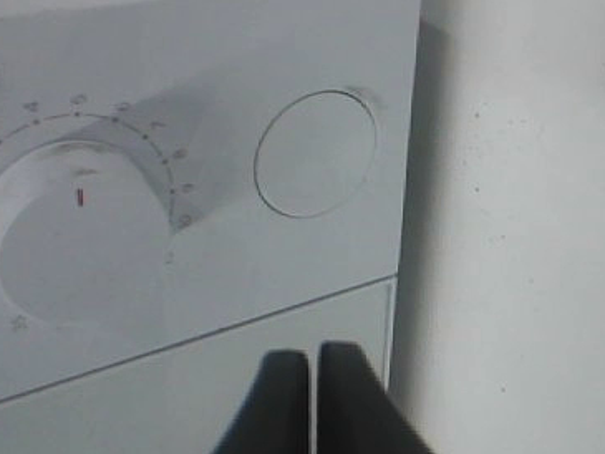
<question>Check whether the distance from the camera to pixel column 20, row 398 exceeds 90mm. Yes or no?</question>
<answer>Yes.</answer>
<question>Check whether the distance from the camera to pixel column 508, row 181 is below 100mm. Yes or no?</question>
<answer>No.</answer>
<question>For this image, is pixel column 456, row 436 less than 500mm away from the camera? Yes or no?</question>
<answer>Yes.</answer>
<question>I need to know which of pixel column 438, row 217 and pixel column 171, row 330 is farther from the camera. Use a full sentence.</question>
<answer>Comparing pixel column 171, row 330 and pixel column 438, row 217, the more distant object is pixel column 438, row 217.</answer>
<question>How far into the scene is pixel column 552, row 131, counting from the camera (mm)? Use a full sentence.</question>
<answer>From the look of it, pixel column 552, row 131 is 194mm from the camera.</answer>
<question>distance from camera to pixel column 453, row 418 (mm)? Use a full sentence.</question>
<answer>In this image, the depth of pixel column 453, row 418 is roughly 245mm.</answer>
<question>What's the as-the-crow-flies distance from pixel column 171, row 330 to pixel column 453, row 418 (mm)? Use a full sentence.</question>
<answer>The distance of pixel column 171, row 330 from pixel column 453, row 418 is about 89mm.</answer>
